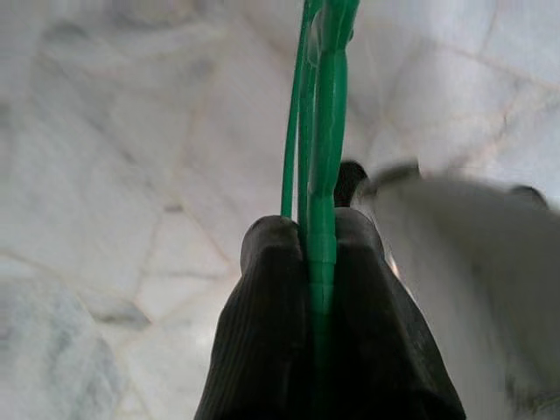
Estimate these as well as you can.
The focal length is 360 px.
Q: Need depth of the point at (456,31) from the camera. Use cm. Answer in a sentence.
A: The point at (456,31) sits 58.1 cm from the camera.
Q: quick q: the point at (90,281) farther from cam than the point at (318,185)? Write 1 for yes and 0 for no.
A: 1
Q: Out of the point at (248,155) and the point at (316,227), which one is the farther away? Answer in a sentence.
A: Comparing how far the point at (248,155) and the point at (316,227) are from the camera, the farther is the point at (248,155).
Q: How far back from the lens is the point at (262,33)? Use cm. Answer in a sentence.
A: By my estimate, the point at (262,33) is 59.7 cm from the camera.
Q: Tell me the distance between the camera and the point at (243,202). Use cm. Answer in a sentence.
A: In this image, the depth of the point at (243,202) is roughly 63.1 cm.
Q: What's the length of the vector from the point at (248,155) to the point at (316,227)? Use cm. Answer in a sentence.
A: The distance of the point at (248,155) from the point at (316,227) is about 56.2 cm.
